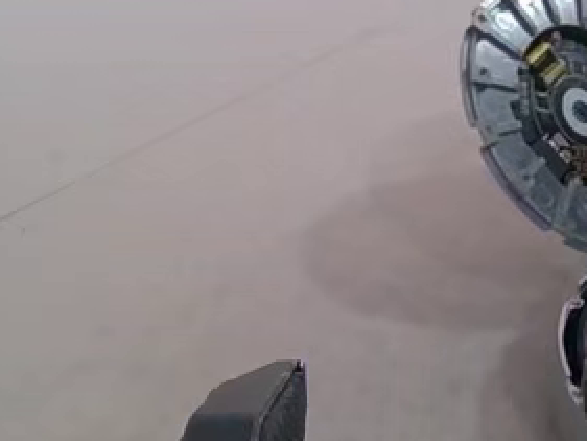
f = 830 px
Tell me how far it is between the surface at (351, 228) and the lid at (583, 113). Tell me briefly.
That's roughly 8.9 cm.
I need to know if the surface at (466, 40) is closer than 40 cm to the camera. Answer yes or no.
Yes
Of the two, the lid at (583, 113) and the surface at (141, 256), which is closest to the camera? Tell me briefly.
The lid at (583, 113) is nearer.
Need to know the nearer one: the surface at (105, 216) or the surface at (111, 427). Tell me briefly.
I'd say the surface at (111, 427).
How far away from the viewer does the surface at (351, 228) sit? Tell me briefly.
Looks like 28.3 cm.
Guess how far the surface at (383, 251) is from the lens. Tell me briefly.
About 27.1 cm from the camera.
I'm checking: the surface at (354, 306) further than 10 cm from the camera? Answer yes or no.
Yes
